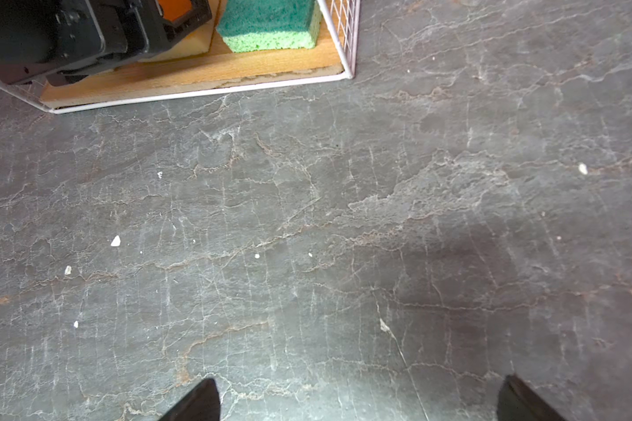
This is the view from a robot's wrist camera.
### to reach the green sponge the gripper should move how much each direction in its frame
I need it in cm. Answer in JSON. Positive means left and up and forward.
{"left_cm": 5.2, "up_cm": 11.6, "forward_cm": 17.8}

